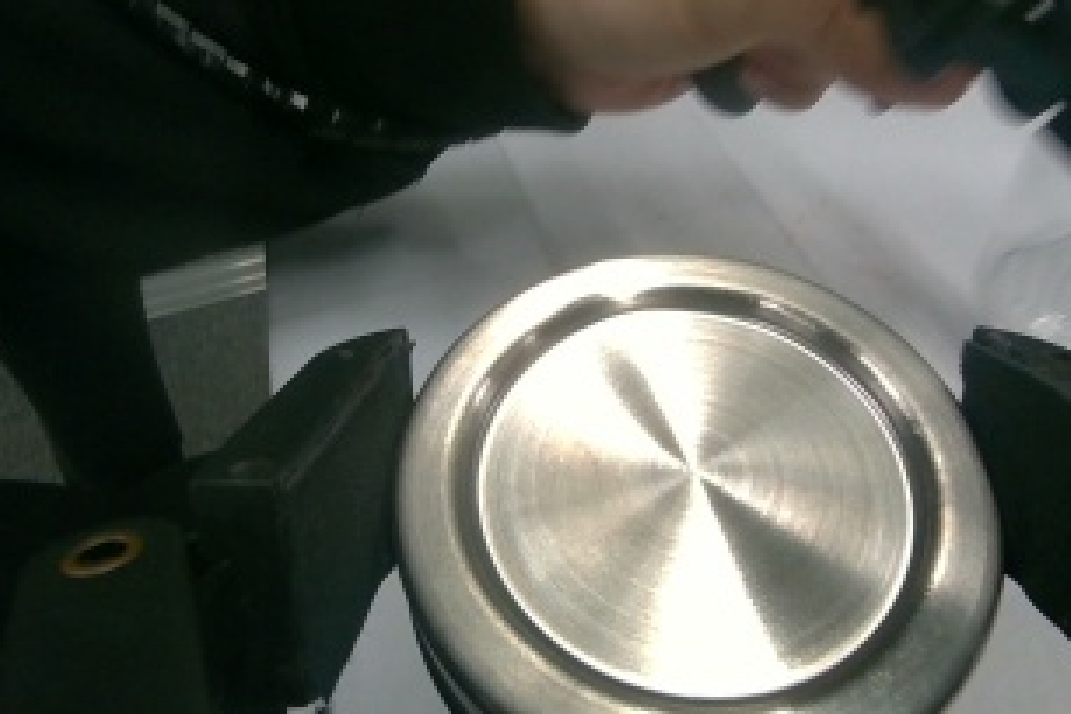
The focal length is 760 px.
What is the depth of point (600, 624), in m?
0.071
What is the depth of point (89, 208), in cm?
25.6
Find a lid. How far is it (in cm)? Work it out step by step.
Pixel: (691, 498)
Endpoints: (400, 503), (992, 503)
Apparent size = 992 - 400 = 592 px
Physical size ≈ 6.2 cm
Distance from the camera = focal length * physical size / apparent size = 760 * 6.2 / 592 = 8.0 cm
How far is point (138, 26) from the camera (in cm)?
21.5
